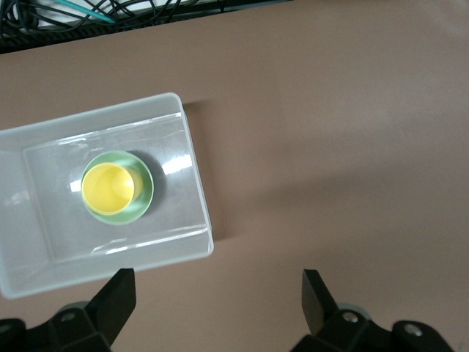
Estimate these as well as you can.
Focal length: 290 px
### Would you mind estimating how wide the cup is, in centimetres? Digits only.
8.4

